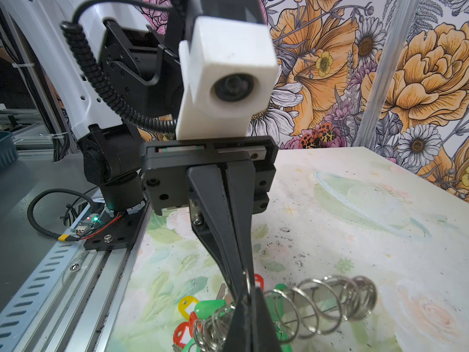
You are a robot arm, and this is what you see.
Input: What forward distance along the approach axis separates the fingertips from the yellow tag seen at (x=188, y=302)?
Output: 98 mm
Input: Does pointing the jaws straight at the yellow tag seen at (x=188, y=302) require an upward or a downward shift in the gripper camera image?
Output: down
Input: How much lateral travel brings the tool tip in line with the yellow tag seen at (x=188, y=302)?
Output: left: 75 mm
